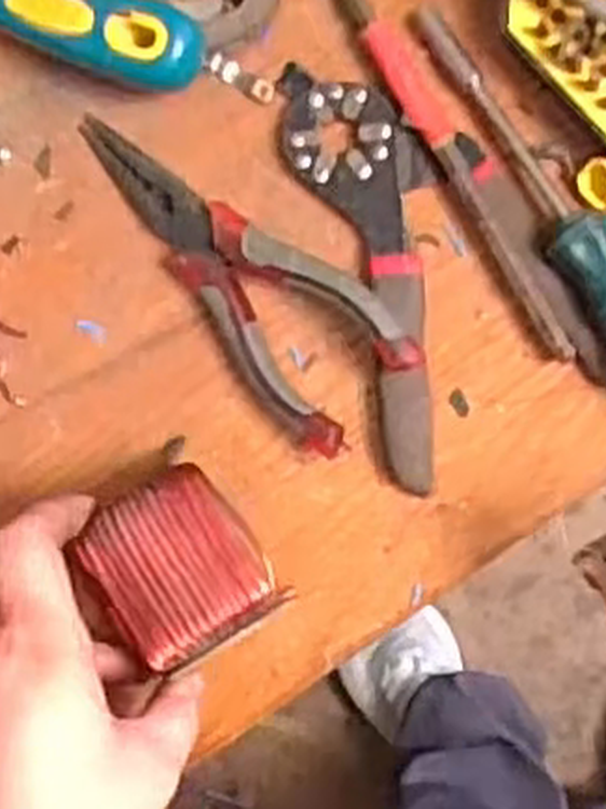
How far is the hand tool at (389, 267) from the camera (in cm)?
46.9
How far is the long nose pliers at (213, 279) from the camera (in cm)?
47.1
